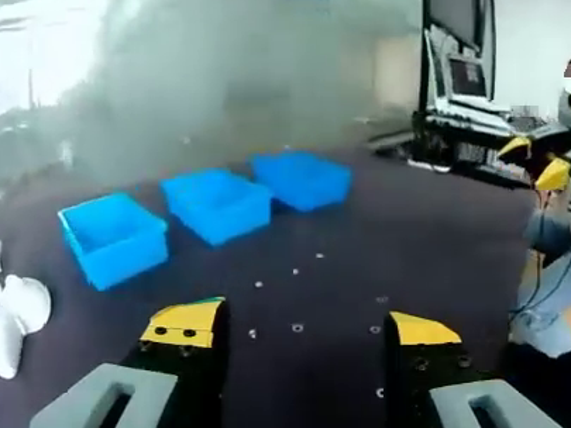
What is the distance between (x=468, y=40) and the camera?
32.40 inches

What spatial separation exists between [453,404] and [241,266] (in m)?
0.324

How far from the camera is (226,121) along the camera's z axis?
2.431ft

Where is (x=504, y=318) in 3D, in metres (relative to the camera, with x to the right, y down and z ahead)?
(0.227, 0.120, 0.242)

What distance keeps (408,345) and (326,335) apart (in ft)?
0.636

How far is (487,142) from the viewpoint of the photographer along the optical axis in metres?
0.673

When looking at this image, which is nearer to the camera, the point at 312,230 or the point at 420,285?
the point at 420,285

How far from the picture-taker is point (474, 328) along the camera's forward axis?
0.240 metres

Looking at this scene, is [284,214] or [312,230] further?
[284,214]

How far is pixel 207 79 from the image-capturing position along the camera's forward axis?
26.08 inches

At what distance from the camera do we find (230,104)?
0.730m

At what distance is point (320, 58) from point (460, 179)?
577 mm

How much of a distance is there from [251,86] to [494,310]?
0.741 metres

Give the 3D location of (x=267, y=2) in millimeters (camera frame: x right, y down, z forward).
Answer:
(-59, -577, 672)

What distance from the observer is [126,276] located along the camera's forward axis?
0.320 meters

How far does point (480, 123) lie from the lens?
0.689m

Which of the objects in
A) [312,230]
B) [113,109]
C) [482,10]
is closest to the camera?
[312,230]

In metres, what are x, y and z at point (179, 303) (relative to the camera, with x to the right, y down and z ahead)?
(-0.112, 0.097, 0.296)

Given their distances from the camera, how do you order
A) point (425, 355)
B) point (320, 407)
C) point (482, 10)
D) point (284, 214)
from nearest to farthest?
point (425, 355) → point (320, 407) → point (284, 214) → point (482, 10)

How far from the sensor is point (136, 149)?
2.004 ft

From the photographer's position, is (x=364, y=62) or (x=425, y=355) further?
(x=364, y=62)

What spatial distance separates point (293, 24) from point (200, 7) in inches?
12.10

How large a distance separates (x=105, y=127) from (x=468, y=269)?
709mm
